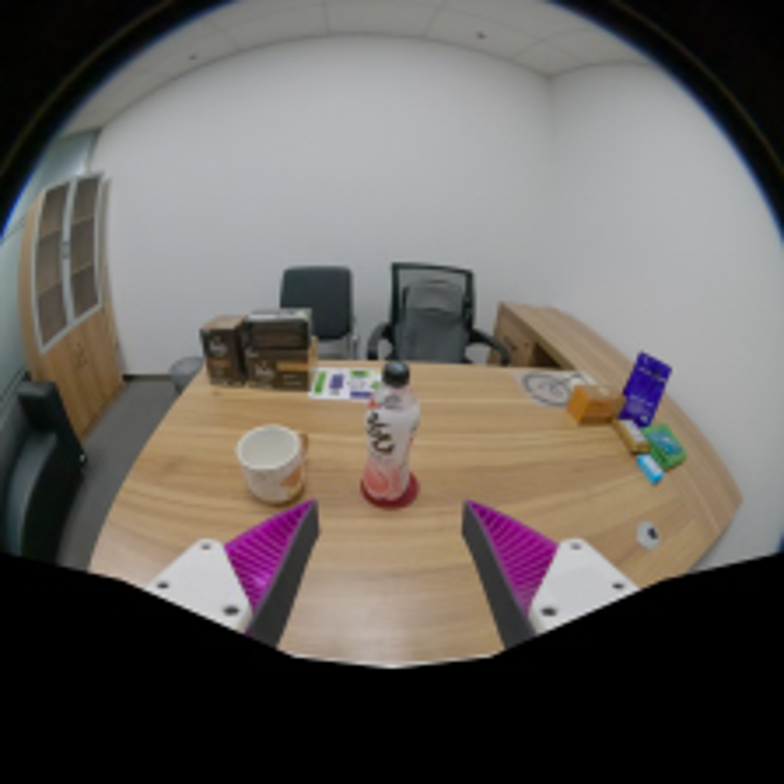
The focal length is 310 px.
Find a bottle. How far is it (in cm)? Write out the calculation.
Position in the image: (393, 411)
Edge pixels: (368, 430), (413, 433)
Size in the image = √((413 - 368)² + (433 - 430)²) = 45 px
True size ≈ 5.4 cm
Distance from the camera = focal length × true size / size in the image = 310 × 5.4 / 45 = 37.2 cm
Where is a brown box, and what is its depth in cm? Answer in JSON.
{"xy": [222, 337], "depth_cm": 58.8}
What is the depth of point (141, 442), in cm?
136.3
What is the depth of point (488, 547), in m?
0.10
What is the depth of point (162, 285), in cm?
155.6
